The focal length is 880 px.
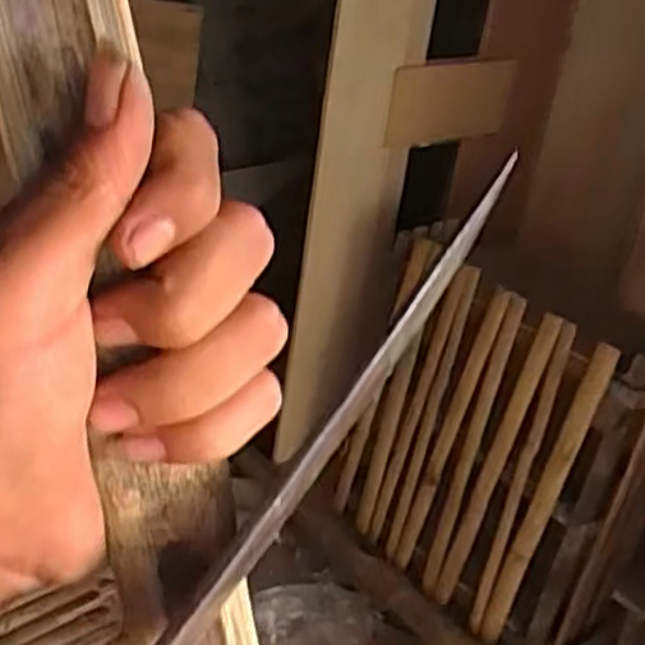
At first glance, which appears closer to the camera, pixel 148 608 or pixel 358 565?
pixel 148 608

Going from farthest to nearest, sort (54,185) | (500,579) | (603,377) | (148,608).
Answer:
(500,579), (603,377), (148,608), (54,185)

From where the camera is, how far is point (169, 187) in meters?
0.19

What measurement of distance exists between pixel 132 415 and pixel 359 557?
1.74 metres

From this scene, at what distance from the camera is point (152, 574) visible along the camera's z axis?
0.23 m

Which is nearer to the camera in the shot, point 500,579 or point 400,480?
point 500,579

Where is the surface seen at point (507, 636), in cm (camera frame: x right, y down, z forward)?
(32.9, 56.9, 170.1)

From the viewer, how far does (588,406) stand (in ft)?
5.04

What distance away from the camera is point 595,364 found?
1.50m

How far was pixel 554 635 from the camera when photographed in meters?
1.66

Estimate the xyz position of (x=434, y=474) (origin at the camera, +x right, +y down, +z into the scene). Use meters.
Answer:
(0.215, 0.297, 1.806)

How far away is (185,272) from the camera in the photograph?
0.643 ft

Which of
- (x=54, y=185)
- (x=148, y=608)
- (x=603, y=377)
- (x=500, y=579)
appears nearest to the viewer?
(x=54, y=185)

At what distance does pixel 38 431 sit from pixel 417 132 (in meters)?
1.96

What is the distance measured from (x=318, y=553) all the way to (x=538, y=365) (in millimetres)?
650

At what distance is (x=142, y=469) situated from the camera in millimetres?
221

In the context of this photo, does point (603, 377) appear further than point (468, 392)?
No

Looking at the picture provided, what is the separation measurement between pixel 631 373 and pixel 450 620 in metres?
0.61

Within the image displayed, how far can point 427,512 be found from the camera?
1828 millimetres

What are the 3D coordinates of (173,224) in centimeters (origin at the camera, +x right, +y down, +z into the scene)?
(-3.3, -2.2, 19.3)

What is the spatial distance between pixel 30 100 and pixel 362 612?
5.723ft

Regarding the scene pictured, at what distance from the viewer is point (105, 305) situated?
200 millimetres

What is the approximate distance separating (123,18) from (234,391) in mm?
92
